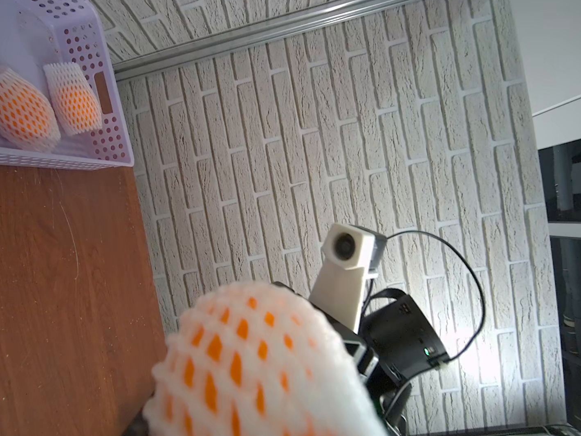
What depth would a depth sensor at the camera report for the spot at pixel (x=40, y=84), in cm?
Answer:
37.5 cm.
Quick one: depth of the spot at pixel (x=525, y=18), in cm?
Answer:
71.5 cm.
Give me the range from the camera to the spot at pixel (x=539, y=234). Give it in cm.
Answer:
71.9 cm.
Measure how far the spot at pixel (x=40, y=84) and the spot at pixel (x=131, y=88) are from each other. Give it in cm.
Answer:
31.4 cm.
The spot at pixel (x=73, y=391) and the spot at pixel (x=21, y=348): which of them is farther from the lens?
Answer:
The spot at pixel (x=73, y=391).
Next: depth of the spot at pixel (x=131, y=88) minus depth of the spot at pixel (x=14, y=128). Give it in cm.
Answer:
37.4 cm.
